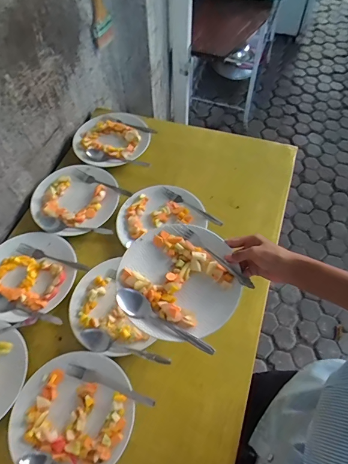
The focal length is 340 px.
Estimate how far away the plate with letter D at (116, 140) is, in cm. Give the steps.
Endpoints: (72, 139), (150, 139)
Physical span ≈ 21.4 cm
Apparent span = 150 − 72 = 78 px
Depth = focal length × physical span ÷ apparent span = 340 × 21.4 ÷ 78 = 93.3 cm
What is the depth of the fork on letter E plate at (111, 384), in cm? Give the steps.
Endpoints: (68, 367), (155, 402)
Physical span ≈ 16.6 cm
Apparent span = √((155 − 68)² + (402 − 367)²) = 94 px
Depth = focal length × physical span ÷ apparent span = 340 × 16.6 ÷ 94 = 60.0 cm
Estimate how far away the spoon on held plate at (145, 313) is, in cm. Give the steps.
Endpoints: (120, 286), (211, 355)
Physical span ≈ 17.2 cm
Apparent span = √((211 − 120)² + (355 − 286)²) = 114 px
Depth = focal length × physical span ÷ apparent span = 340 × 17.2 ÷ 114 = 51.3 cm
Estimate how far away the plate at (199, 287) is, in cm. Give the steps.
Endpoints: (117, 269), (242, 290)
Physical span ≈ 20.8 cm
Apparent span = √((242 − 117)² + (290 − 269)²) = 127 px
Depth = focal length × physical span ÷ apparent span = 340 × 20.8 ÷ 127 = 55.7 cm
